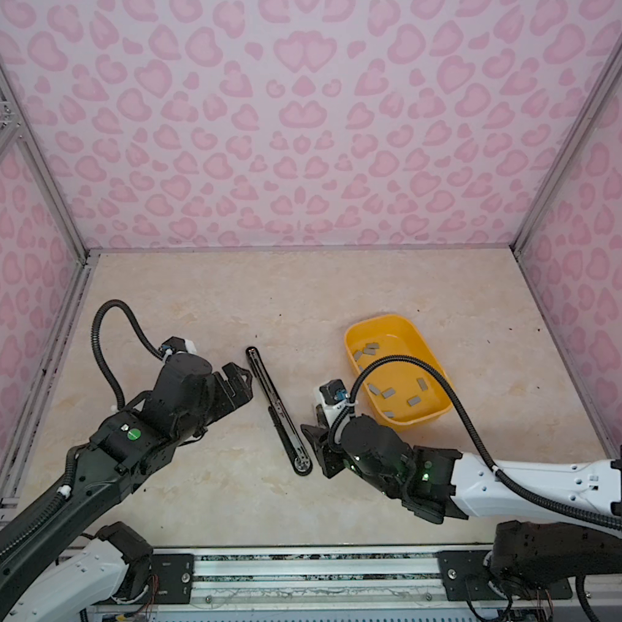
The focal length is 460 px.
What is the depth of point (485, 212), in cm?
119.1
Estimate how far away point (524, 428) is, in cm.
91.3
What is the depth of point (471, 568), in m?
0.76
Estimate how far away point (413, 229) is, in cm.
123.0
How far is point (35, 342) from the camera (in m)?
1.07
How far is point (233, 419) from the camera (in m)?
0.93
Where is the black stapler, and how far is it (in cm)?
(299, 458), 85.3 cm
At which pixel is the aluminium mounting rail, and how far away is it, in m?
(400, 589), 0.737 m
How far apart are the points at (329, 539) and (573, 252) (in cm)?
83.9
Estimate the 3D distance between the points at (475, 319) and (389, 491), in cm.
59.5
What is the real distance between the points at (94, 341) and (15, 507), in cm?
49.3
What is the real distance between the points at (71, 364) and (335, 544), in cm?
66.7
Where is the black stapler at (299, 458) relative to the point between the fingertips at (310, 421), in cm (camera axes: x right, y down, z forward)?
-1.7, 8.1, 4.4
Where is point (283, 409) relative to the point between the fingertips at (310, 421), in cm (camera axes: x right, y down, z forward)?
-4.6, 0.9, 12.0
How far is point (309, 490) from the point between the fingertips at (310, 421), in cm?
14.1
